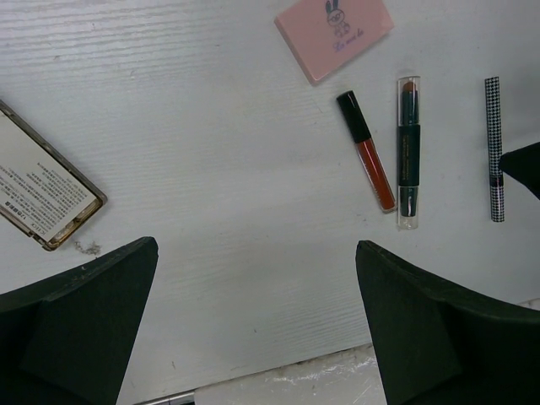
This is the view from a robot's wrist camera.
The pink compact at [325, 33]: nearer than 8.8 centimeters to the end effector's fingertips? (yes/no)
no

